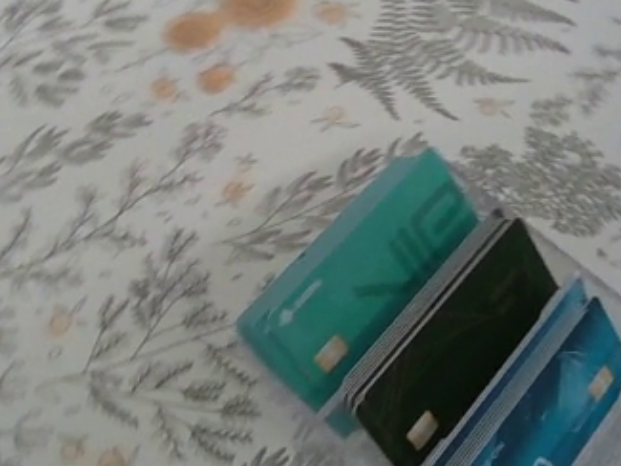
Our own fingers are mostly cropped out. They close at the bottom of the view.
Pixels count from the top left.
Question: How far ahead along the tool axis is the black card at (417,400) from the TCP (cm)? A rough figure will do.
Answer: ~12 centimeters

Question: Should you shift left or right to be lined up with the black card at (417,400)?
Answer: right

